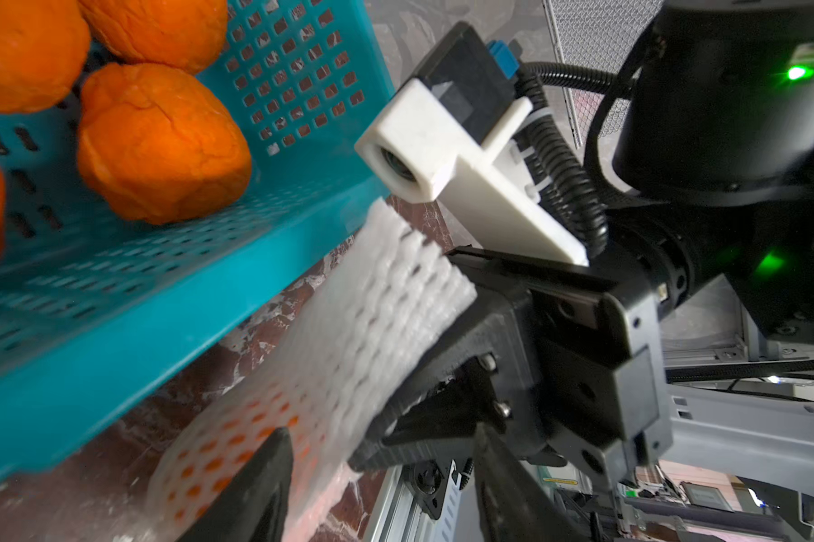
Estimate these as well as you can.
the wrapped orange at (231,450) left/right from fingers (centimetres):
5 to the left
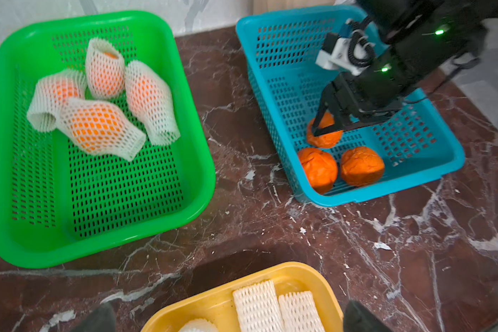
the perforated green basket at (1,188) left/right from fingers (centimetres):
27 to the left
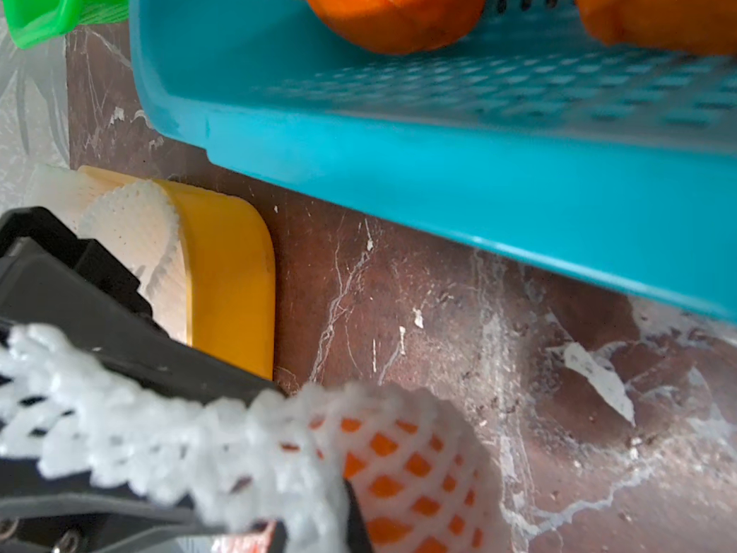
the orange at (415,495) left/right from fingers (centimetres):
2 to the right
